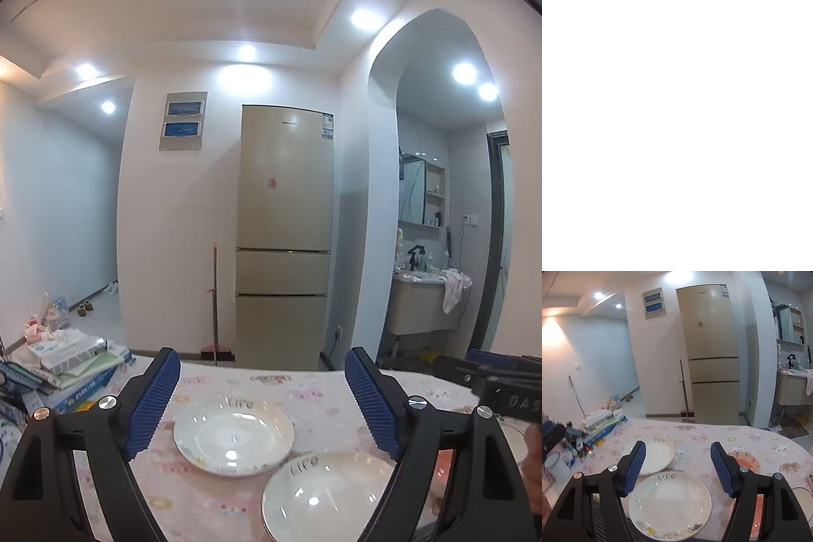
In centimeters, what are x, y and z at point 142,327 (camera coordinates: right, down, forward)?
(-102.8, 45.1, 183.9)

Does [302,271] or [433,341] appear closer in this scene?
[302,271]

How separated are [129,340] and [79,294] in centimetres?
161.2

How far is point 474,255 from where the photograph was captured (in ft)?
5.65

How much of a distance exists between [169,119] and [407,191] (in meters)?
2.07

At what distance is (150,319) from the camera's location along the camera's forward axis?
183.5 cm

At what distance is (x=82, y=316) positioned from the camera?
8.132 ft

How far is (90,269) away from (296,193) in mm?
3118

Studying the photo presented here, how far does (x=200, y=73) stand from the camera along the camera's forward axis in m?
1.56

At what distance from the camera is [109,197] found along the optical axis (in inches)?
128.76

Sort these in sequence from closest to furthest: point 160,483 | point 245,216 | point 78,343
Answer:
point 160,483
point 78,343
point 245,216

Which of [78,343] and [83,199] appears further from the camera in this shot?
[83,199]

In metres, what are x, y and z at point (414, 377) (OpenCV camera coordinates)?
(0.410, 0.294, 0.596)

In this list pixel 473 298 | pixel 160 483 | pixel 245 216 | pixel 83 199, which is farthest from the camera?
pixel 83 199

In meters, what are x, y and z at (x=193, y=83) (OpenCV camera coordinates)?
(-0.599, -1.502, 1.569)

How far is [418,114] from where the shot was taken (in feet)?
5.99

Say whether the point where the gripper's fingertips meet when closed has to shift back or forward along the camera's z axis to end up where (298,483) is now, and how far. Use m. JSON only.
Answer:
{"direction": "forward", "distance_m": 0.145}

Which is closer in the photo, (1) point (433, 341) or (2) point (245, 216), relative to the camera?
(2) point (245, 216)

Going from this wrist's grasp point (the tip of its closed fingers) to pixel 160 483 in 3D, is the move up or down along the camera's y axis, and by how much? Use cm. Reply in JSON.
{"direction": "down", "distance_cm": 27.4}

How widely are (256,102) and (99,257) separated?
301.9 cm

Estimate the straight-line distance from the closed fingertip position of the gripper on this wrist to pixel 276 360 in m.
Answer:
1.44

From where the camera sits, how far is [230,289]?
1858 mm

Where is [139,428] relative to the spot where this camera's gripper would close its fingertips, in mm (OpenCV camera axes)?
(-39, 13, -64)

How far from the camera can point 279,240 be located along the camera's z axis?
4.495 feet

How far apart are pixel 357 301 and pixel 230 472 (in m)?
1.44

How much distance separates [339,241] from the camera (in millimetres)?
1916

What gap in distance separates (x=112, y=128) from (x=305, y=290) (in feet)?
10.37
